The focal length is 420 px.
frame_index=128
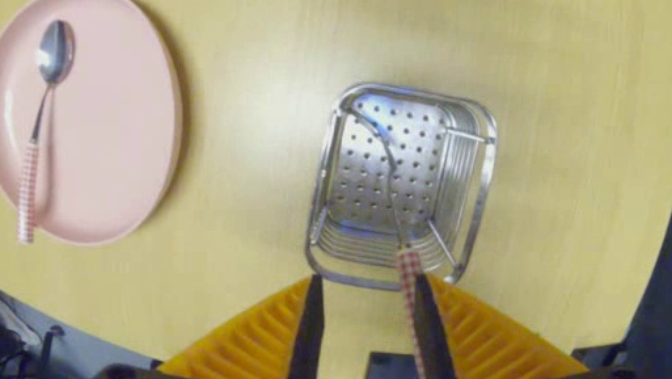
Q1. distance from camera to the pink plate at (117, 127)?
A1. 28 cm

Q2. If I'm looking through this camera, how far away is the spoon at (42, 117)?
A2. 29 cm

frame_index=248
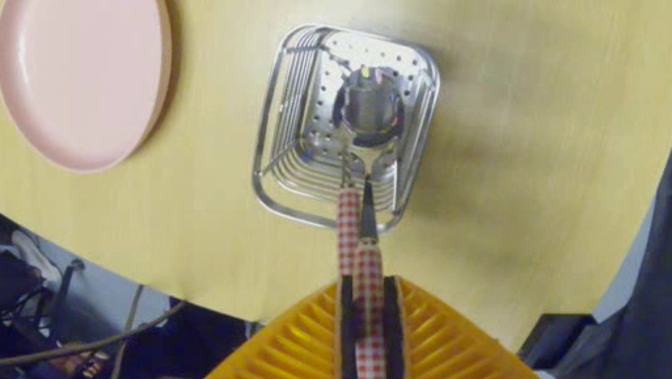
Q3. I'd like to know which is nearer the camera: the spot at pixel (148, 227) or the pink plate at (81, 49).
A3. the pink plate at (81, 49)

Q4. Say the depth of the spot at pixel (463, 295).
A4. 34 cm

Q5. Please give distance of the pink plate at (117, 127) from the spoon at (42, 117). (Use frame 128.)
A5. 8 cm

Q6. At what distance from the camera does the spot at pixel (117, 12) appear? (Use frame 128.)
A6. 26 cm

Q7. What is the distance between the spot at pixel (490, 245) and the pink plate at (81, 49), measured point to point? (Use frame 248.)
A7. 39 cm

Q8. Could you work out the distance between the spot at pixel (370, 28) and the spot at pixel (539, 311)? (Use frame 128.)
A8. 29 cm

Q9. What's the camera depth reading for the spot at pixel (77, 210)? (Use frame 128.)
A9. 30 cm

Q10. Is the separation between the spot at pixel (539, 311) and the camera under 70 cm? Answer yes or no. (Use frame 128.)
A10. yes

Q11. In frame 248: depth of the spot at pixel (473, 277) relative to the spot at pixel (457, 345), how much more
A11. 23 cm

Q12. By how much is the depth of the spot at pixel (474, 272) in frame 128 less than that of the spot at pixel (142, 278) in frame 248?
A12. 8 cm

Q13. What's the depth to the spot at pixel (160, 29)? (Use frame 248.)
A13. 26 cm

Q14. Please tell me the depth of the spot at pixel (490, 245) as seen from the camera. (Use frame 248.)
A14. 32 cm

